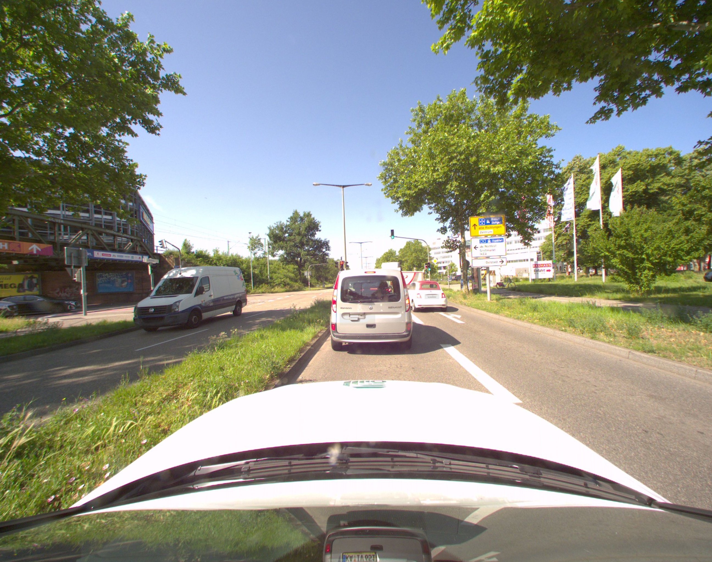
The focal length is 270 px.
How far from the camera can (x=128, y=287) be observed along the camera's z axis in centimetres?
3534

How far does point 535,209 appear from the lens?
49.3 ft

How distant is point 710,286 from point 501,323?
1467 centimetres

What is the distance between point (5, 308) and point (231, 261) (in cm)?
2761

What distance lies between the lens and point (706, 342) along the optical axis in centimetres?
503

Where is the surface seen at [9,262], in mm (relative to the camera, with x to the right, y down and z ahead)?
(-38707, -1848, 29343)

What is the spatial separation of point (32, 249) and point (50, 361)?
92.3 ft

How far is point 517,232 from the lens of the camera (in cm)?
1714

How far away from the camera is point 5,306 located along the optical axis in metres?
18.1

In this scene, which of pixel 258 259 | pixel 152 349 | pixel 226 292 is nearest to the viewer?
pixel 152 349

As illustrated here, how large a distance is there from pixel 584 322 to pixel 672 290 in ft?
48.1

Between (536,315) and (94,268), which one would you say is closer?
(536,315)

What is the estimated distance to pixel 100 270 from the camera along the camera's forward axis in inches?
1386

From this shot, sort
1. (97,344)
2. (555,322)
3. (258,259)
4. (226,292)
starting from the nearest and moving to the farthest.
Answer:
(555,322)
(97,344)
(226,292)
(258,259)

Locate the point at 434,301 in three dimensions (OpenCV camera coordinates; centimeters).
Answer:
(337, 100, 1228)

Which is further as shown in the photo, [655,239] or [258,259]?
[258,259]

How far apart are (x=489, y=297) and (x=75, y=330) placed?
2072 cm

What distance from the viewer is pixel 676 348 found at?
4.81 m

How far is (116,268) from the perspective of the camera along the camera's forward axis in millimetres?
36059

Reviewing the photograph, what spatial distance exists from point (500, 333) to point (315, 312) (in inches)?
254

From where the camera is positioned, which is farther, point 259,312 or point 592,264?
point 592,264

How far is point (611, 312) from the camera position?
8.90 meters

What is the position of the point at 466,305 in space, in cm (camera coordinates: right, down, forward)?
(550, 134, 1385)
